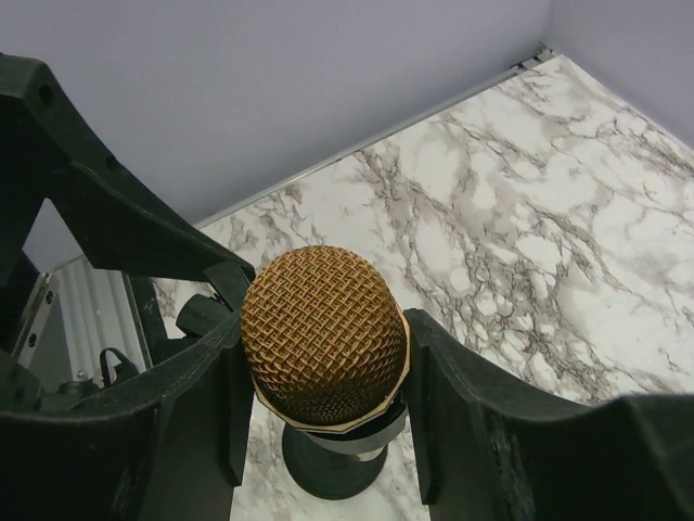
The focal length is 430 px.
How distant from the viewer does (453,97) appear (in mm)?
676

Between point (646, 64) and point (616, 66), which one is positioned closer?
point (646, 64)

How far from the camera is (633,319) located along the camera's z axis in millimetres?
461

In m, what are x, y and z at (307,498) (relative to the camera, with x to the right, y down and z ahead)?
(-0.043, 0.238, 0.426)

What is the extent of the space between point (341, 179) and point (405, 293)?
199 mm

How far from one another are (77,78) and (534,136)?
1.845 ft

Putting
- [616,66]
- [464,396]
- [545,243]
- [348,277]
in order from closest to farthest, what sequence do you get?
[464,396] < [348,277] < [545,243] < [616,66]

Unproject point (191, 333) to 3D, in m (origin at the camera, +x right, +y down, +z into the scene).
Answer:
(-0.063, 0.028, 0.168)

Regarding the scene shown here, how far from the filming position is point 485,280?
1.661ft

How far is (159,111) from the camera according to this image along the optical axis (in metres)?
0.493

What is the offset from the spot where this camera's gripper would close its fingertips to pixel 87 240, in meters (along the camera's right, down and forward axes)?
(-0.108, -0.029, 0.034)

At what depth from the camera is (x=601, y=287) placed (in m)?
0.483

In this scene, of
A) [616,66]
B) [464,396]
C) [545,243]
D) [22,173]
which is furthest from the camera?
[616,66]

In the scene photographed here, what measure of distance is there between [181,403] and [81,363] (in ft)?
1.825

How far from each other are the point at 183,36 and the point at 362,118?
28.2 centimetres

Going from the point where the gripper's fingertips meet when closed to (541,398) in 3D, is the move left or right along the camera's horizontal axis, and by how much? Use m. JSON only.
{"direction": "right", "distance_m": 0.038}

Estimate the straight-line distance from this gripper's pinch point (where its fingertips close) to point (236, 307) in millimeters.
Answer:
42

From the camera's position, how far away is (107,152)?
0.540 ft

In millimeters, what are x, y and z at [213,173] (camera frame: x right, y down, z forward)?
(-191, -125, 593)

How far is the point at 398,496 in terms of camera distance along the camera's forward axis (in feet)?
1.362

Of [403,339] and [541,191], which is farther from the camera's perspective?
[541,191]

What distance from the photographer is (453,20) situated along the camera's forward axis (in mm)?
587

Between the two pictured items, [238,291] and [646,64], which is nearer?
[238,291]

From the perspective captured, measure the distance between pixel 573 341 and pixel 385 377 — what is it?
42.6 cm

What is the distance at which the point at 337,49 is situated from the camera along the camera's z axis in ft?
1.768

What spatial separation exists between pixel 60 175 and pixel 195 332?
0.075m

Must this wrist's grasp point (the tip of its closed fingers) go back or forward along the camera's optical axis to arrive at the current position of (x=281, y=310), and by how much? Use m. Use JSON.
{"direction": "back", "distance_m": 0.041}
